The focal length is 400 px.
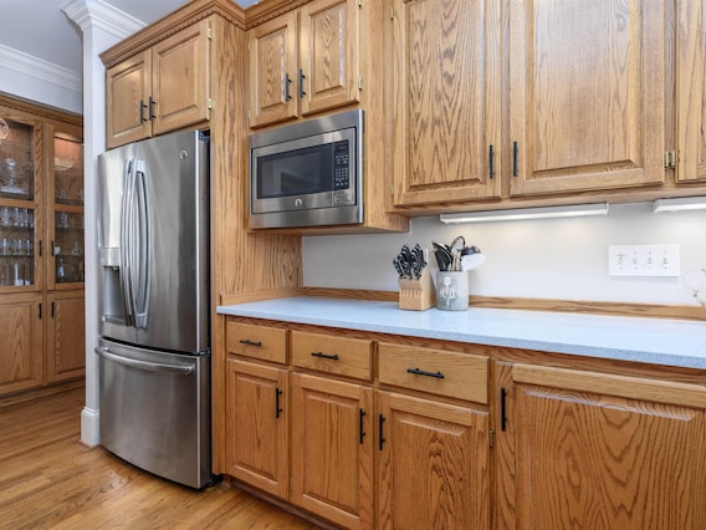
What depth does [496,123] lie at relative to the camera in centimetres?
148

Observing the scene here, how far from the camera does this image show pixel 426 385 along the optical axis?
1320 millimetres

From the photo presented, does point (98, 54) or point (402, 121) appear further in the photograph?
point (98, 54)

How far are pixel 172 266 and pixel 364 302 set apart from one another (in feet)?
3.12

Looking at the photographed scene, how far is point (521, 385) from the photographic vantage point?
1171mm

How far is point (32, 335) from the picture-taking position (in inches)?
122

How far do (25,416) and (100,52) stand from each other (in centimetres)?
247

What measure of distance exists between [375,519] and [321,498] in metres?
0.24

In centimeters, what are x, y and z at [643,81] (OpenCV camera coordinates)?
(91, -57, 126)

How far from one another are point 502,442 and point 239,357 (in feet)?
3.80

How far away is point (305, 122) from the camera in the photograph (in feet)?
5.87

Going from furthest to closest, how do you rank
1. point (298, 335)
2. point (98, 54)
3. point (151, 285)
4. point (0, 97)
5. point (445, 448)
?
point (0, 97) > point (98, 54) > point (151, 285) > point (298, 335) > point (445, 448)

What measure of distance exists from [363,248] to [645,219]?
4.02ft

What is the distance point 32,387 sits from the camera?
10.2ft

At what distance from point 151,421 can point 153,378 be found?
0.22 metres

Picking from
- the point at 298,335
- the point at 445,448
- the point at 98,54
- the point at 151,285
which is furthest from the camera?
the point at 98,54

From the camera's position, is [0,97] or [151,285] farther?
[0,97]

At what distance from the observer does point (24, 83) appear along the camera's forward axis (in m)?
2.94

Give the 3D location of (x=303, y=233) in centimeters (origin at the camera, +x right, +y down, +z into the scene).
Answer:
(-27, -17, 218)

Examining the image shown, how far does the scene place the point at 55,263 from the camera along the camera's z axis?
325cm

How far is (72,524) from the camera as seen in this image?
165 centimetres

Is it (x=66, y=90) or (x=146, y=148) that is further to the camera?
(x=66, y=90)

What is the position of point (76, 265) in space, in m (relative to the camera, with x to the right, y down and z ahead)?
(-2.38, 0.01, 3.43)
